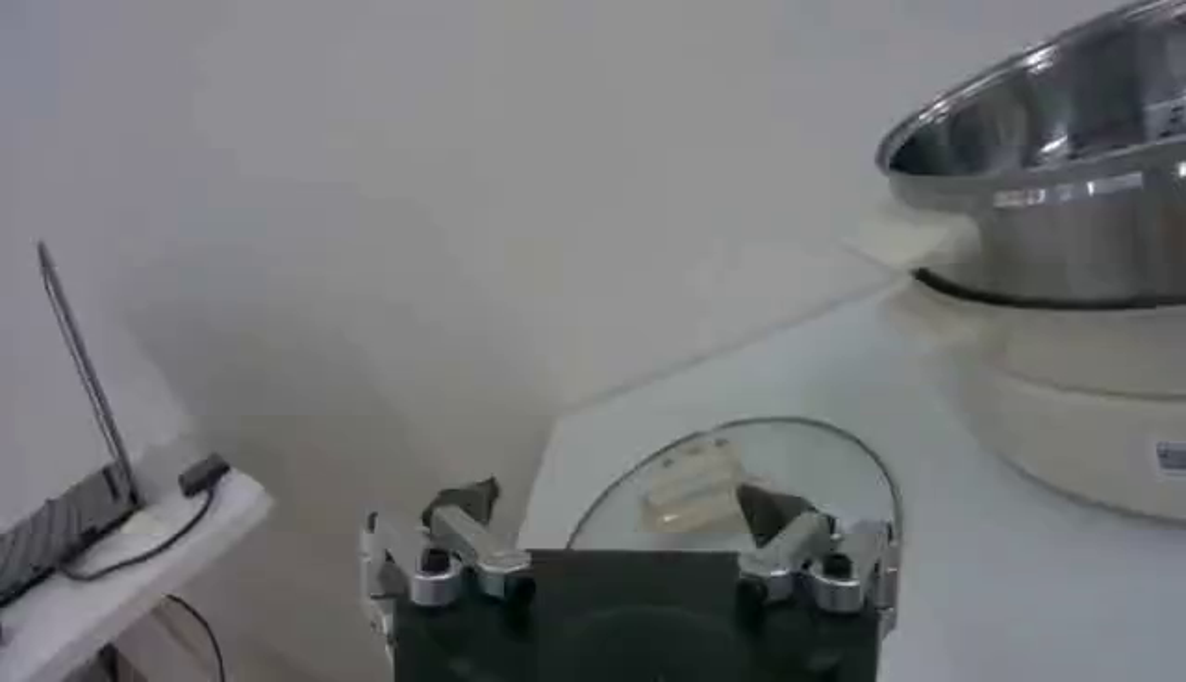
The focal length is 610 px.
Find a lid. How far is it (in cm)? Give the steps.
Pixel: (710, 479)
Endpoints: (586, 512), (880, 461)
Size in pixels = sqrt((880 - 586)**2 + (512 - 461)**2) = 298 px
True size ~ 27.5 cm
Distance from the camera = focal length * true size / size in pixels = 610 * 27.5 / 298 = 56.3 cm
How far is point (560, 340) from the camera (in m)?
0.792
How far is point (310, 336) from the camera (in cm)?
83.9
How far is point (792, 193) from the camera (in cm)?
67.5
